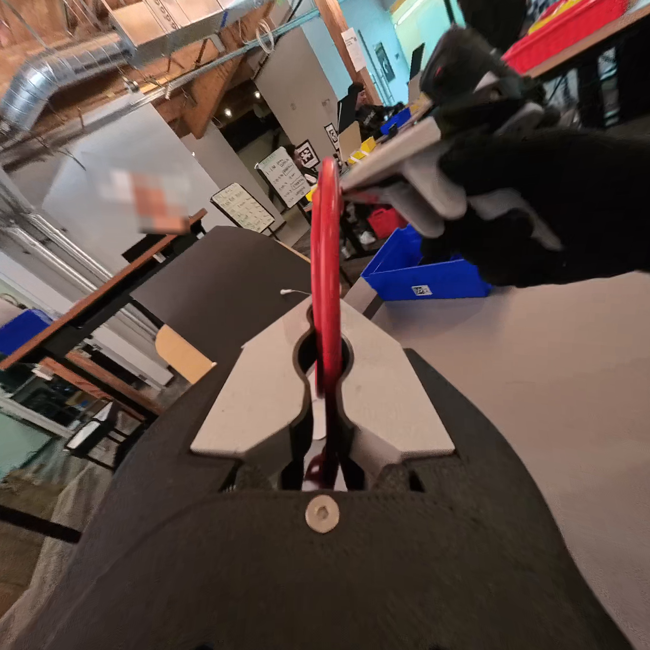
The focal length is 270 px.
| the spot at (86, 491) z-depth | 110.2 in |
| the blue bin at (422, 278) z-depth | 23.1 in |
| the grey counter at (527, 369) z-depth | 15.5 in |
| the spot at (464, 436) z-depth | 2.6 in |
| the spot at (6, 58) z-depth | 105.5 in |
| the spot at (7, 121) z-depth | 92.2 in |
